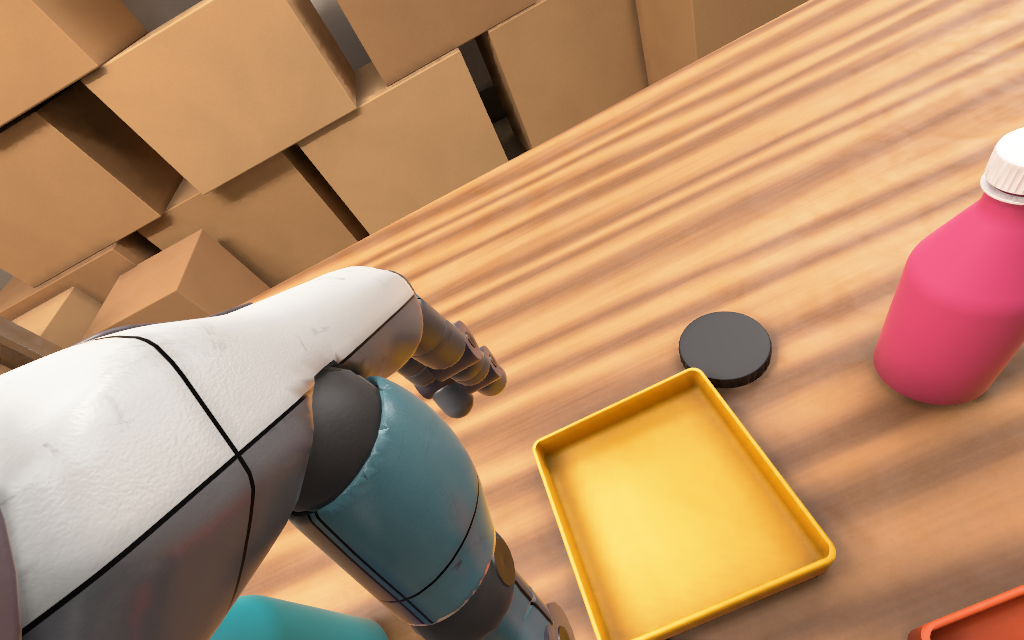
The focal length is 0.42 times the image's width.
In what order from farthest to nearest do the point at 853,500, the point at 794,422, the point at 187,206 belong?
the point at 187,206 → the point at 794,422 → the point at 853,500

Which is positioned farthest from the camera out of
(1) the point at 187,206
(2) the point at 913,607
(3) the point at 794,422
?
(1) the point at 187,206

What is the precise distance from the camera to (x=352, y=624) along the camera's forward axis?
0.300 metres

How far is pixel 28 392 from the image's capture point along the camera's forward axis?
6.0 centimetres

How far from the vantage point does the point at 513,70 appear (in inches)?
68.40

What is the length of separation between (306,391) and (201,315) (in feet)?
6.079

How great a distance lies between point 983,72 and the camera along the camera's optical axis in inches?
17.44

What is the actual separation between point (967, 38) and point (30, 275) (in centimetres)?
269.8

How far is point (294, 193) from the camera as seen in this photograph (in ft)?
6.090

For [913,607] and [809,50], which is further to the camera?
[809,50]

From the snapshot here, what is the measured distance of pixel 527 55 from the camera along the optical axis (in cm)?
171.5

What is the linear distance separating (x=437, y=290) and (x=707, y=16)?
4.674 ft

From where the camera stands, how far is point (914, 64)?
486 mm

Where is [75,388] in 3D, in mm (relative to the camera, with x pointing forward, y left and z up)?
(61, 59, -9)

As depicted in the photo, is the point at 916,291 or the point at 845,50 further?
the point at 845,50

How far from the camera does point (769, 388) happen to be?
0.334 m

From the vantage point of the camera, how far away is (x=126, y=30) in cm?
158.2

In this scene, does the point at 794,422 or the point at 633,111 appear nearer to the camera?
the point at 794,422

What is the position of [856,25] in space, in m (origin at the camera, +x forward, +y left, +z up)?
(0.568, -0.436, 0.373)

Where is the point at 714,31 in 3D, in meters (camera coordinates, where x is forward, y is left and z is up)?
(1.436, -0.648, 0.923)

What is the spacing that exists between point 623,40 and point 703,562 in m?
1.975

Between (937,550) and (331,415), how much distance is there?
13.03 inches

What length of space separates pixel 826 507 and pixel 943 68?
0.493 m
